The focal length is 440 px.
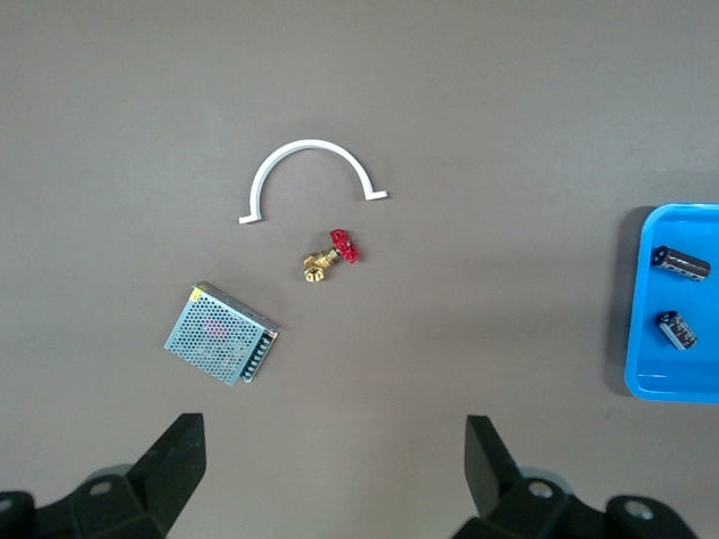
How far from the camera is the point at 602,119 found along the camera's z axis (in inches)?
22.60

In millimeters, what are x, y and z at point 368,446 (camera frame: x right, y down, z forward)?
(14, 261, 650)

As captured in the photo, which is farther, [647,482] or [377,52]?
[647,482]

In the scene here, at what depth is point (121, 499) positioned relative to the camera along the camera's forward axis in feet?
0.33

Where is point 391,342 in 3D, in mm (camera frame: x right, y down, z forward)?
(45, 104, 627)

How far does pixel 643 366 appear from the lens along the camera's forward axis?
0.61 meters

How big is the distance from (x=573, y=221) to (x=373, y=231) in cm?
27.2

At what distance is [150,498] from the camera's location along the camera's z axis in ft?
0.37

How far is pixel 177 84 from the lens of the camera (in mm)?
596

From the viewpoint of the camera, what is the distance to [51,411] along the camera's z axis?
2.193ft

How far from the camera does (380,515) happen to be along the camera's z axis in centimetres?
66.4

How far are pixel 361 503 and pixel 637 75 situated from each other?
70.8 cm

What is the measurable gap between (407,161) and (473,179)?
3.62 inches

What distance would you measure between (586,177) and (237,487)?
2.212 feet

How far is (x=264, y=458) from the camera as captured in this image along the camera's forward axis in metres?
0.66

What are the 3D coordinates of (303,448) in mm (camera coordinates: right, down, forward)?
(-83, 267, 656)

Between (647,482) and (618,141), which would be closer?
(618,141)

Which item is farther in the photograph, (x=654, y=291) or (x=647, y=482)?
(x=647, y=482)

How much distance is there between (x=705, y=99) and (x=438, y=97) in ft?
1.13

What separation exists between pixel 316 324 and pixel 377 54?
1.226 feet

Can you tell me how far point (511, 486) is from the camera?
11.2cm
